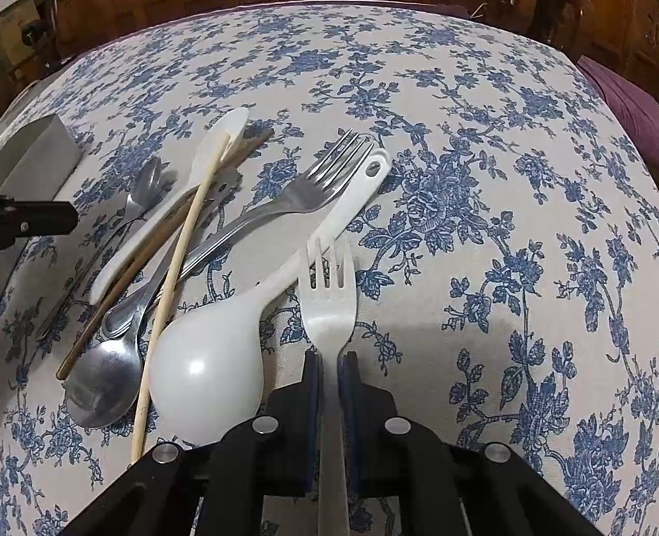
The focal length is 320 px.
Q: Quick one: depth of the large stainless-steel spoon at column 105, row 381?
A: 12.4 centimetres
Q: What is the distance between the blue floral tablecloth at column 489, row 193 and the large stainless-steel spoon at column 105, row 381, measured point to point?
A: 23.6 centimetres
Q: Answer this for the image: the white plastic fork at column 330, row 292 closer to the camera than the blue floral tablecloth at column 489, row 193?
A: yes
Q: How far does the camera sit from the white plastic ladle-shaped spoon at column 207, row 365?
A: 10.9 centimetres
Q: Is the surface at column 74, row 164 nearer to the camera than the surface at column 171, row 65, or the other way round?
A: the surface at column 74, row 164
